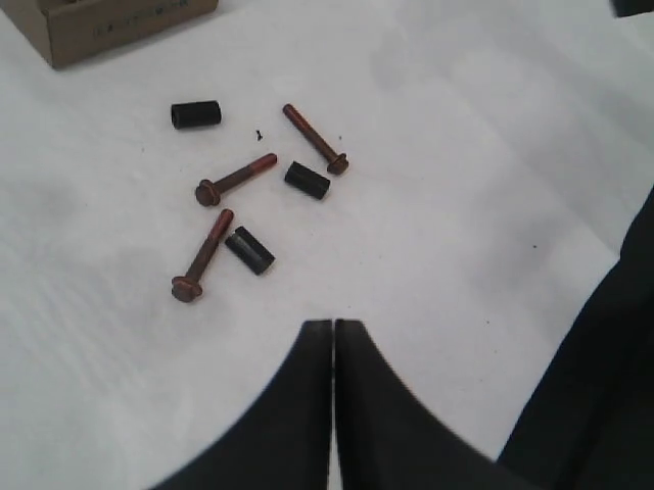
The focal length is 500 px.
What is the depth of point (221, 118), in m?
0.395
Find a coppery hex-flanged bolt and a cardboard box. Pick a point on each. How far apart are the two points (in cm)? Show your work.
Coppery hex-flanged bolt: at (339, 163), depth ≈ 40.3 cm
Cardboard box: at (66, 31), depth ≈ 33.7 cm
Offset in the image plane ≈ 19.9 cm
Depth offset = 40.3 − 33.7 = 6.6 cm
Total distance = √(offset in the image plane² + depth offset²) = √(19.9² + 6.6²) = 21.0 cm
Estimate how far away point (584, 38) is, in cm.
64.6
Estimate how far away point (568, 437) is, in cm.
38.9
